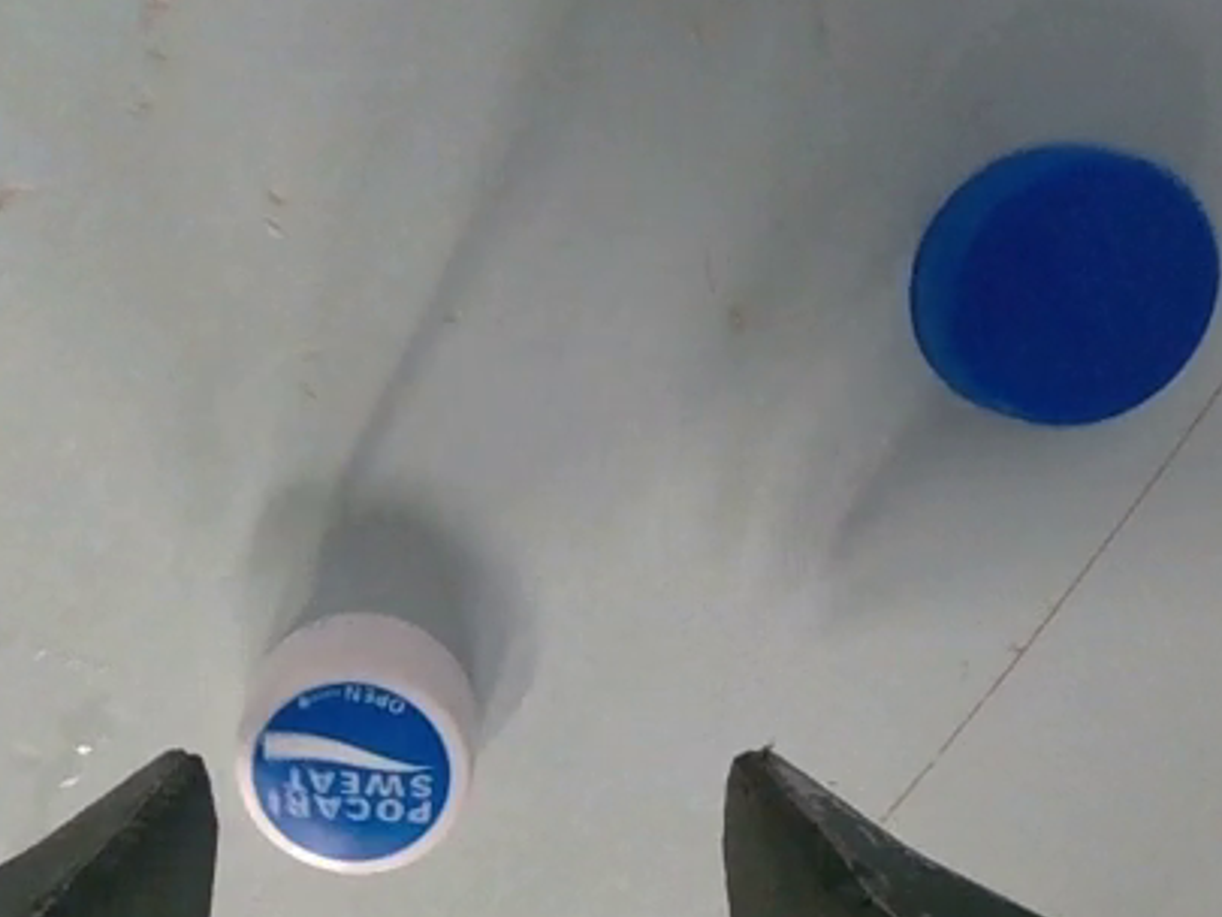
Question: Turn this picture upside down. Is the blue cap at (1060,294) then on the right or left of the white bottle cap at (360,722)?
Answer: left

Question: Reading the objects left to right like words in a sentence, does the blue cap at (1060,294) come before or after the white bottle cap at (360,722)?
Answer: after

